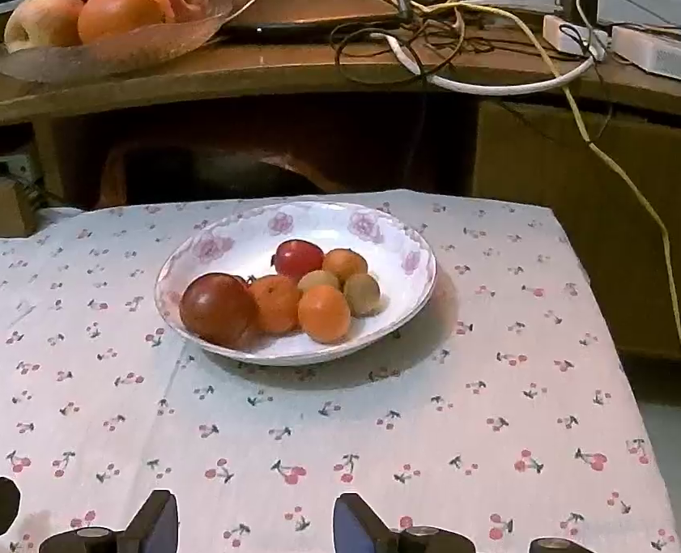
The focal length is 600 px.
depth reading for point (x=473, y=518) (cm): 25.5
farther object (point (x=199, y=83) | point (x=231, y=142)): point (x=231, y=142)
3D dist point (x=223, y=134) to point (x=5, y=548) (cm): 43.8
z offset point (x=20, y=314) from point (x=5, y=548) (cm): 16.9
greater camera distance (point (x=223, y=134), point (x=11, y=98)): point (x=223, y=134)
